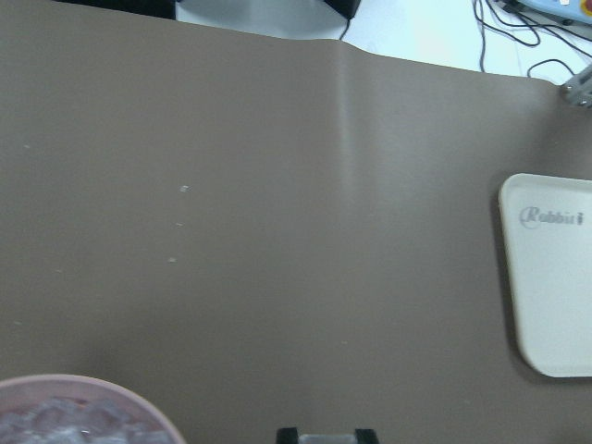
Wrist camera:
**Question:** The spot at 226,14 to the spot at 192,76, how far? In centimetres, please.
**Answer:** about 22 centimeters

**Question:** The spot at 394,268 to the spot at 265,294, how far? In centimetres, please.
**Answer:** about 13 centimeters

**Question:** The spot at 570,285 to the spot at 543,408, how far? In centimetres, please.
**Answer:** about 14 centimeters

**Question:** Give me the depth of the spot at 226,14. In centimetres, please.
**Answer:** about 62 centimeters

